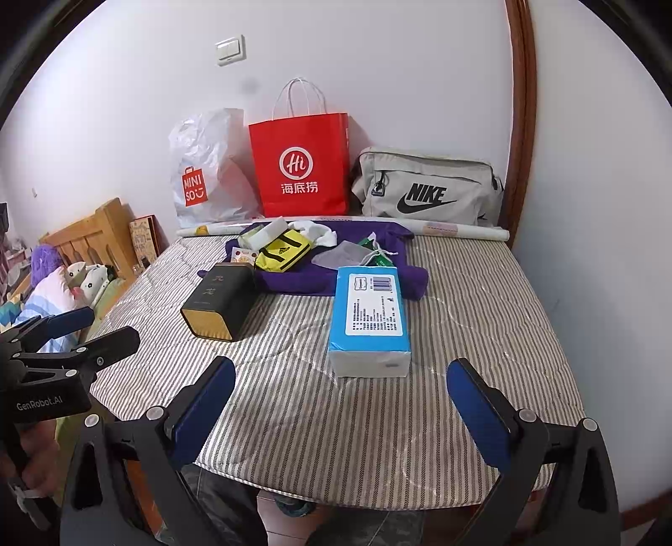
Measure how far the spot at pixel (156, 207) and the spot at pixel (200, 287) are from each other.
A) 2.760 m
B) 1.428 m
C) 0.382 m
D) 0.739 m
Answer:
D)
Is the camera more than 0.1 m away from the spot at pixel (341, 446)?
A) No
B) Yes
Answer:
B)
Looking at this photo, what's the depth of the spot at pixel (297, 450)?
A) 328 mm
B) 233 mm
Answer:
B)
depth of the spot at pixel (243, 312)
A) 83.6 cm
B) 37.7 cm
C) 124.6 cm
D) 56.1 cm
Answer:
B)
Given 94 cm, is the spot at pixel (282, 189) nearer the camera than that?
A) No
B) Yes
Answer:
B)
